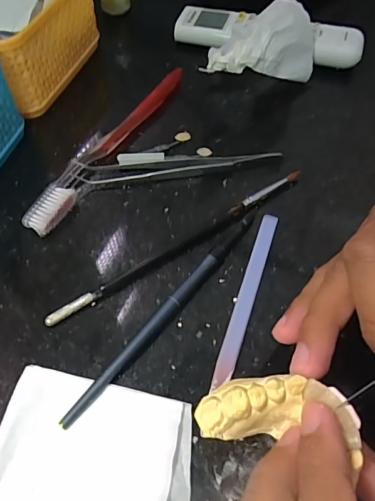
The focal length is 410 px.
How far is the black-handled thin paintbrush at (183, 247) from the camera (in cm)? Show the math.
Edge pixels: (44, 325), (299, 175)
True size parallel to the image plane ≈ 18.4 cm
Apparent size = √((299 − 44)² + (325 − 175)²) = 296 px
Depth = focal length × true size ÷ apparent size = 410 × 18.4 ÷ 296 = 25.5 cm
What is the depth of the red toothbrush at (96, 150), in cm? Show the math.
Edge pixels: (176, 68), (34, 230)
True size parallel to the image plane ≈ 15.9 cm
Apparent size = √((176 − 34)² + (230 − 68)²) = 215 px
Depth = focal length × true size ÷ apparent size = 410 × 15.9 ÷ 215 = 30.3 cm
